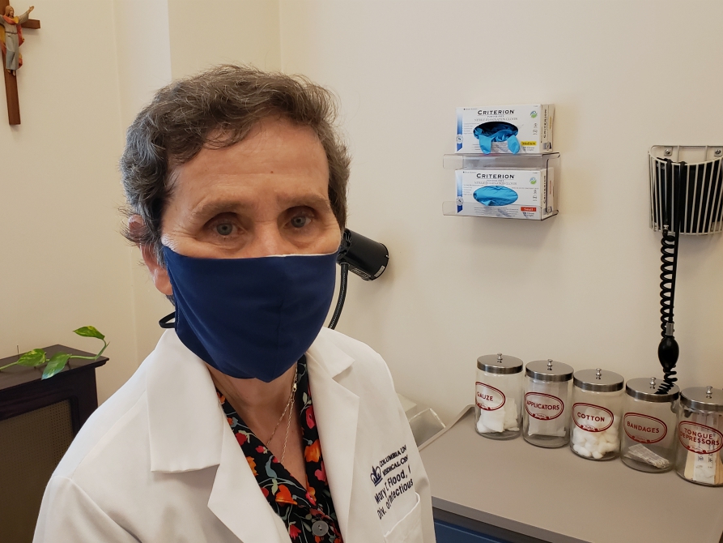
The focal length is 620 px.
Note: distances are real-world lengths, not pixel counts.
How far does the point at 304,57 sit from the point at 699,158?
1216mm

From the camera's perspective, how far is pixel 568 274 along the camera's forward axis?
164 centimetres

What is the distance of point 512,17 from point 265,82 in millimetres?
991

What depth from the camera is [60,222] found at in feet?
6.02

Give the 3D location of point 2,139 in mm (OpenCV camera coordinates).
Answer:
(-983, -360, 1683)

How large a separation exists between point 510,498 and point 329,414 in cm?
54

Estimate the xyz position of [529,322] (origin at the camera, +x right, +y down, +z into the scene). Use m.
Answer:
(0.47, 0.14, 1.72)

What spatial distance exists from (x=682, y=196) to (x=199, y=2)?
1439 millimetres

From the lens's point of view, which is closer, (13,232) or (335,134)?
(335,134)

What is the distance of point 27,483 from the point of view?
1623 mm

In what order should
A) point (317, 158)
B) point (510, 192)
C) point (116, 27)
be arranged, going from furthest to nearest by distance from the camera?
point (116, 27) → point (510, 192) → point (317, 158)

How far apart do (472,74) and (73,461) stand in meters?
1.38

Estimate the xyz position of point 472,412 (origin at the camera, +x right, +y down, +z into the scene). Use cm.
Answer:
(31, 40, 176)

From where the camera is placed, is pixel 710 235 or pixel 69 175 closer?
pixel 710 235

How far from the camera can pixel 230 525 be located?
2.70ft

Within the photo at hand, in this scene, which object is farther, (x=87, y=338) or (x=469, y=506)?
(x=87, y=338)

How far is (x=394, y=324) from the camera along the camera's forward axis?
1.96m

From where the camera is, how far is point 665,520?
123cm

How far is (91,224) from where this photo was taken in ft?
6.30

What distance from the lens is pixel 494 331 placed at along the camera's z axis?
69.9 inches

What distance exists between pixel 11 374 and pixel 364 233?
3.51 feet

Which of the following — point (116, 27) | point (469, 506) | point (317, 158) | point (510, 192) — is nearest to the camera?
point (317, 158)

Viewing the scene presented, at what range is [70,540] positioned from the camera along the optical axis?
752mm
